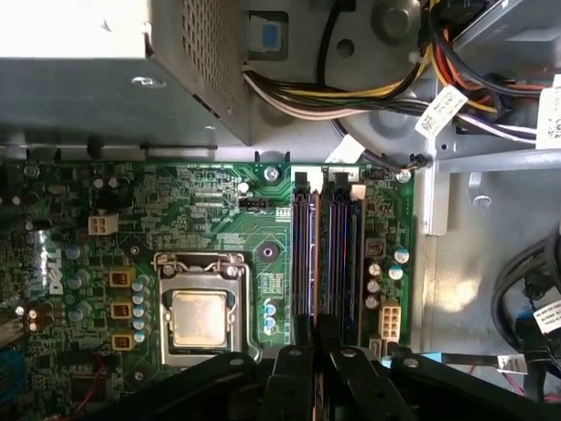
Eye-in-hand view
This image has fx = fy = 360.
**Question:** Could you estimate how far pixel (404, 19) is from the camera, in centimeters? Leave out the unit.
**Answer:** 20.2

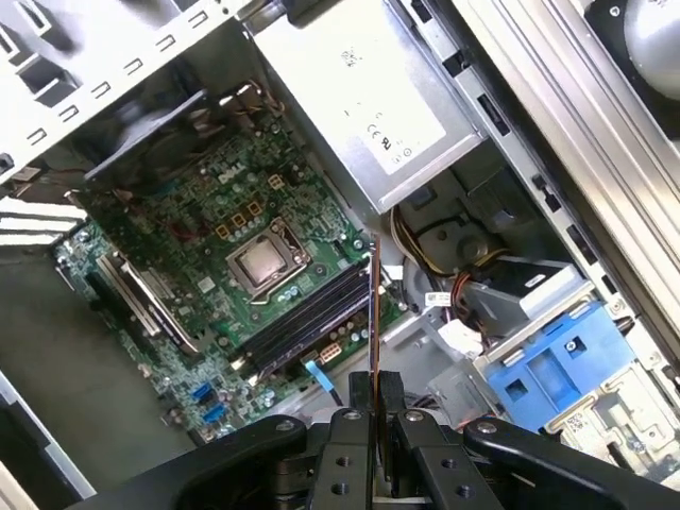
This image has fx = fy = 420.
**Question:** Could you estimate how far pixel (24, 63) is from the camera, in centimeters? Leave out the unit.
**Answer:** 35.0

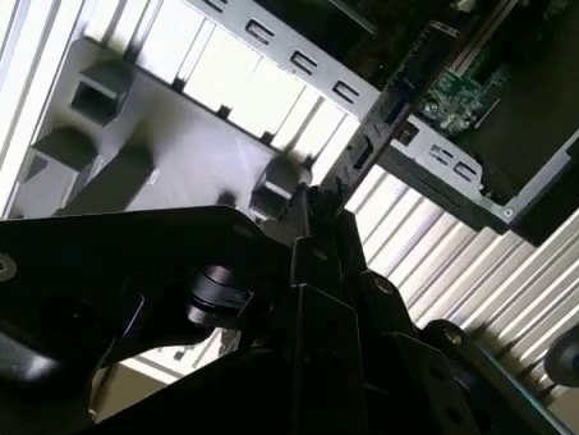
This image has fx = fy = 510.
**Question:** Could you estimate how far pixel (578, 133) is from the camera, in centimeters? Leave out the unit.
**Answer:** 23.3

